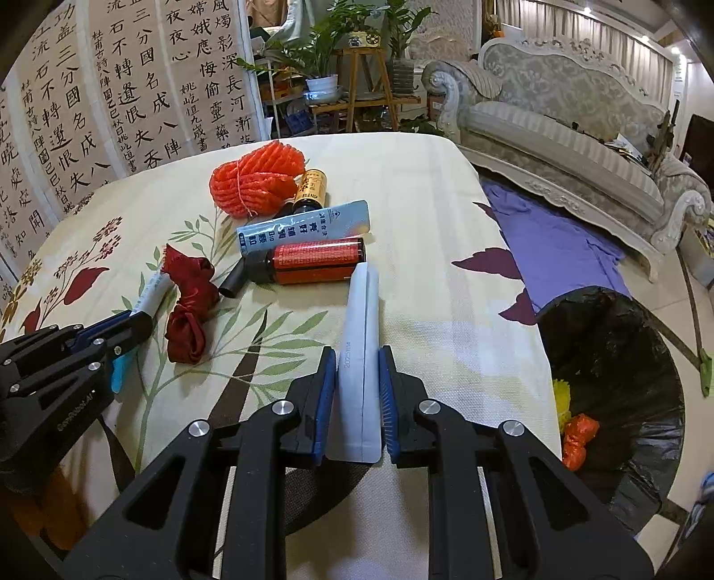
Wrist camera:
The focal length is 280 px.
measured depth of the pale grey flat sachet at pixel (360, 339): 12.2 centimetres.
the spot at (134, 353) camera range: 13.3 centimetres.
distance camera to the floral-clothed counter at pixel (429, 214): 19.9 centimetres.
the spot at (442, 205) z-depth: 20.8 centimetres.
